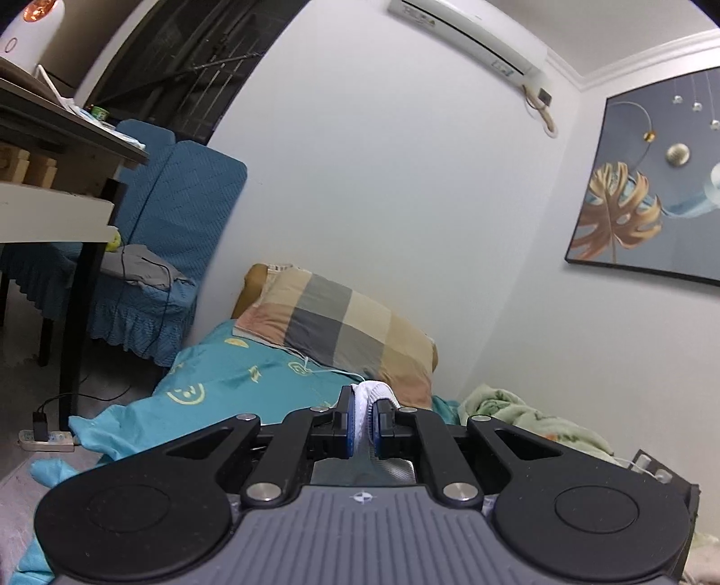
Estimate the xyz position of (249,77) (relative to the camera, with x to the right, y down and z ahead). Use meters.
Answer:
(-0.508, -1.063, 1.164)

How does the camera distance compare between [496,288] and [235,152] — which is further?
[496,288]

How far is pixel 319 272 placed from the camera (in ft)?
4.518

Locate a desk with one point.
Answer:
[54,203]

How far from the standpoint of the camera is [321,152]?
1.295 metres

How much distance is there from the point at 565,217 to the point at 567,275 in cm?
33.7

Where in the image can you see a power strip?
(58,444)

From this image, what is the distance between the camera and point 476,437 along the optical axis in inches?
3.47

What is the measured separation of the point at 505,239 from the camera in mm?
1521

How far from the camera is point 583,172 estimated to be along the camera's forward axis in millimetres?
1296

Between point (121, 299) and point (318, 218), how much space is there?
830 millimetres

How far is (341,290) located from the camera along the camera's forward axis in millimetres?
1245

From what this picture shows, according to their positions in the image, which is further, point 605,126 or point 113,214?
point 605,126

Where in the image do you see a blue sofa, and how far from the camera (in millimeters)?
(179, 216), 1162 millimeters

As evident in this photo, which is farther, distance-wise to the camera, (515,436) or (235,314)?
(235,314)

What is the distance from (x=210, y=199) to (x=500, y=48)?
156.5 centimetres

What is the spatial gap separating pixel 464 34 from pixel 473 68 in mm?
200

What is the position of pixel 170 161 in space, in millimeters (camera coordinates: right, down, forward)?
(-778, -622, 1095)

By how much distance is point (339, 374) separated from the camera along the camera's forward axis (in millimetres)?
1036

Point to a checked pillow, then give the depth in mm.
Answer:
(338, 328), 1145 mm

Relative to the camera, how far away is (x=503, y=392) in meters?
1.054
